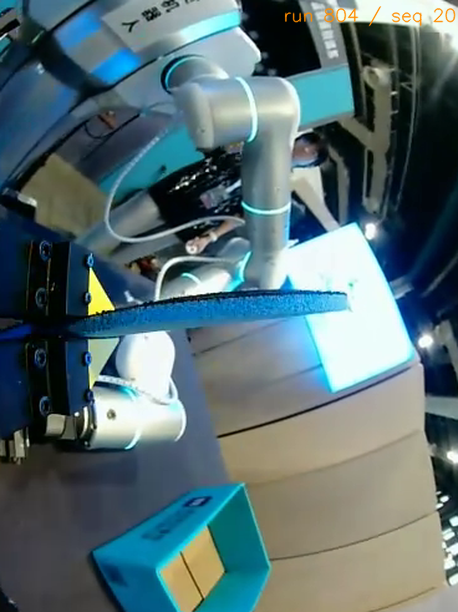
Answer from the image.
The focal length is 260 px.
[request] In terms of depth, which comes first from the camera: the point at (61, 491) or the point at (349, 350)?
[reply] the point at (61, 491)
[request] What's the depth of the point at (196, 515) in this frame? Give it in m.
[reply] 0.37 meters
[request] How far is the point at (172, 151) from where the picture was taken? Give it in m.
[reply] 2.15 meters
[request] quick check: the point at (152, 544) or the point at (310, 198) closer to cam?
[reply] the point at (152, 544)
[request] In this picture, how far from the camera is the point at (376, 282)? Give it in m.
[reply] 1.58 meters
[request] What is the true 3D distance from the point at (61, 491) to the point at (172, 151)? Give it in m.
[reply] 2.59 meters
